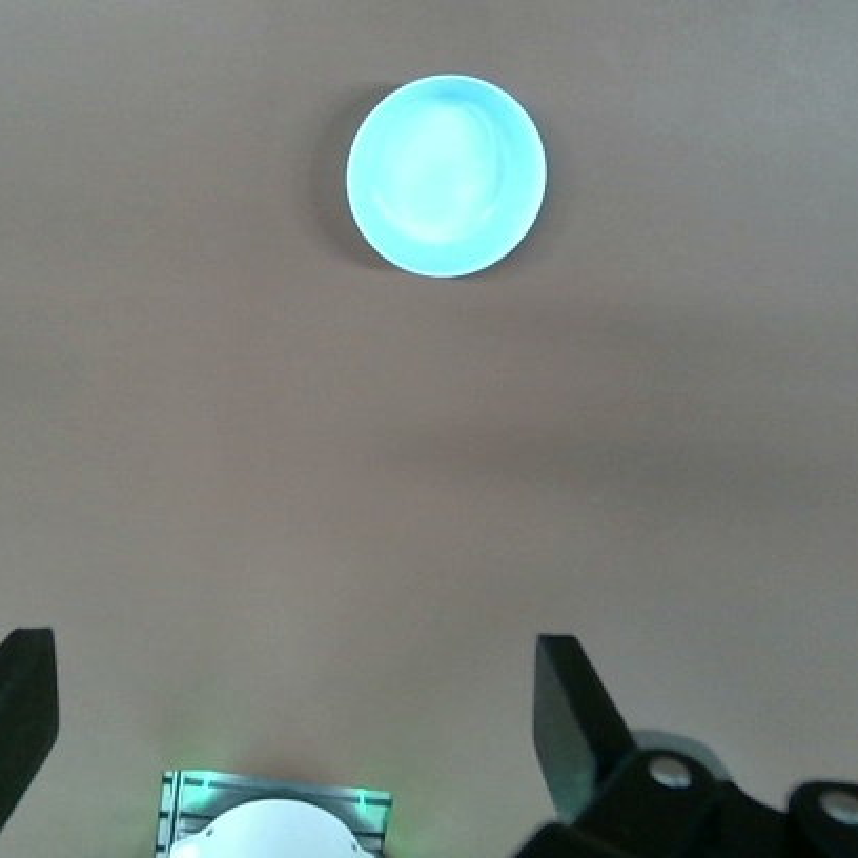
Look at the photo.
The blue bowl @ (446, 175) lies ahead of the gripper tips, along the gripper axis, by 38.0 cm.
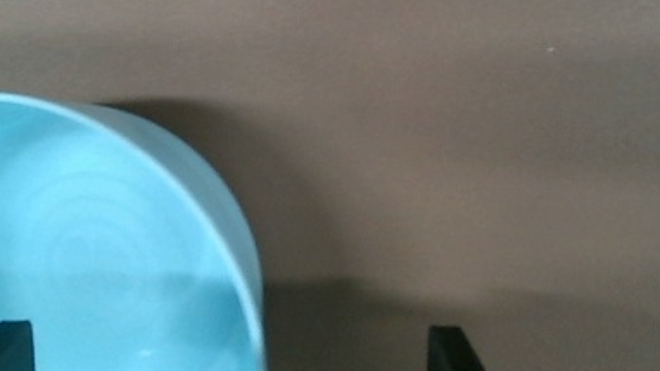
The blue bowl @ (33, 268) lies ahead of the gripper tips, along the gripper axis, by 3.2 cm.
